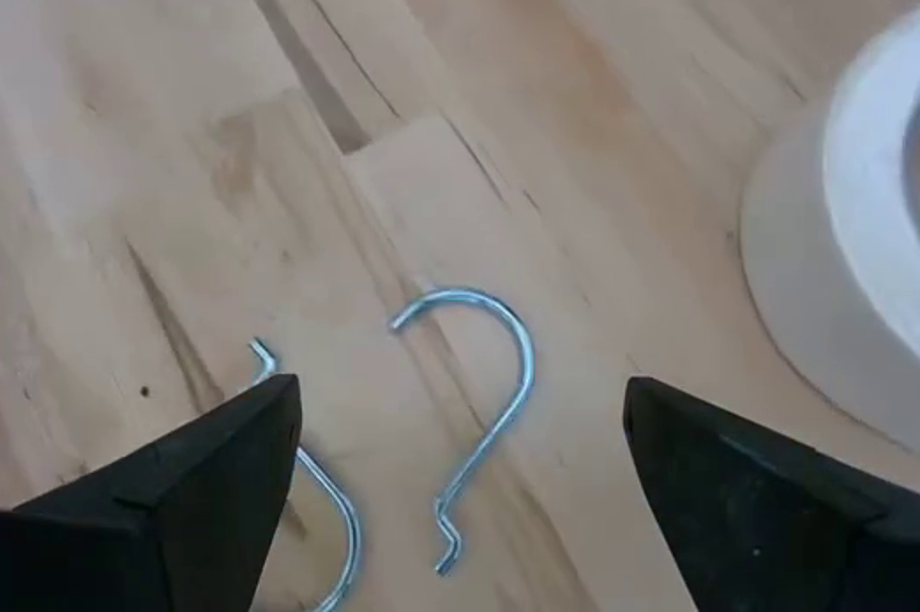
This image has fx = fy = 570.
Prompt: For the tape roll to be kept by the crop, which half of the frame should be trimmed off, left or right?
[1] right
[2] left
Response: [2] left

Prompt: Of the tape roll or the silver hook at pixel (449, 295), which one would someone be wrong to call the one on the left in this photo?
[1] the silver hook
[2] the tape roll
Response: [2] the tape roll

